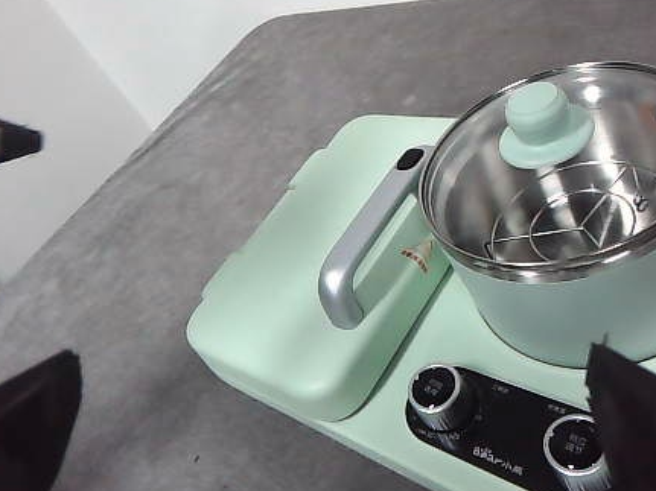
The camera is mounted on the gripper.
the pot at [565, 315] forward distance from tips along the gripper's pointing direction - 20.1 centimeters.
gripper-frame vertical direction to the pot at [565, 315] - Down.
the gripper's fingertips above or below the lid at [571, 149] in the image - Below.
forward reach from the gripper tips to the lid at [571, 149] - 23.0 centimeters.
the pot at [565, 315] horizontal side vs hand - Right.
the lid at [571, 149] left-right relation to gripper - Right.
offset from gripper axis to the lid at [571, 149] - Right: 12.0 centimeters, then down: 2.7 centimeters.
